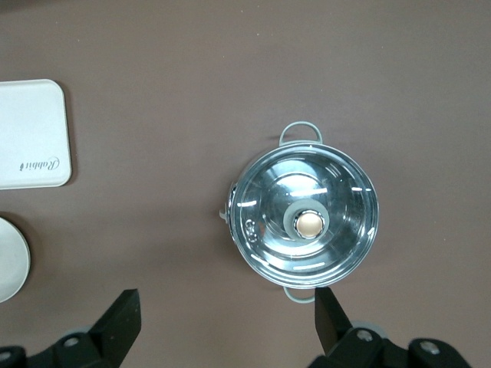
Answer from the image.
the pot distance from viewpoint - 44 centimeters.
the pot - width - 25 centimeters.
